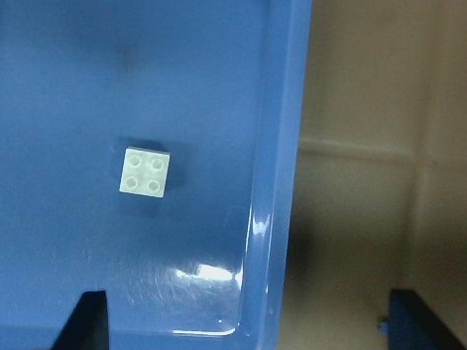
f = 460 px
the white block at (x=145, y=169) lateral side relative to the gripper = left
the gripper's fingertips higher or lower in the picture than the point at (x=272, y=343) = higher
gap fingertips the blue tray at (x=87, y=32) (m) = 0.248
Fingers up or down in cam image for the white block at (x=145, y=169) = up
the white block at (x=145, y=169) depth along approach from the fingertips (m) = 0.173
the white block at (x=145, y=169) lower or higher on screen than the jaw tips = higher
